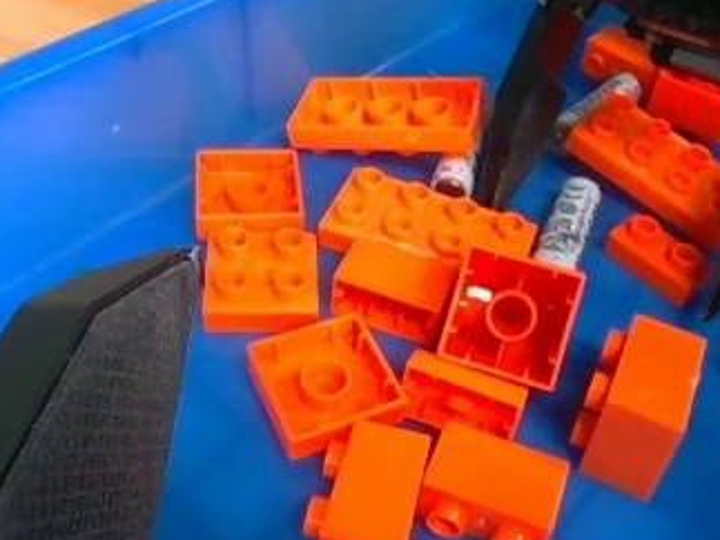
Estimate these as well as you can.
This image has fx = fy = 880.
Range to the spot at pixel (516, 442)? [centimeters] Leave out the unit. 22.1
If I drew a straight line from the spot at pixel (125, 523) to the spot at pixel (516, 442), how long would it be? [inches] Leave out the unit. 6.1
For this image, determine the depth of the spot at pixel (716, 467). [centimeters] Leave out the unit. 21.8
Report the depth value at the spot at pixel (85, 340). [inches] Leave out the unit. 2.9
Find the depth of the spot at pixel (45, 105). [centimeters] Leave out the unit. 22.3
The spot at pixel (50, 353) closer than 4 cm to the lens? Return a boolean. false
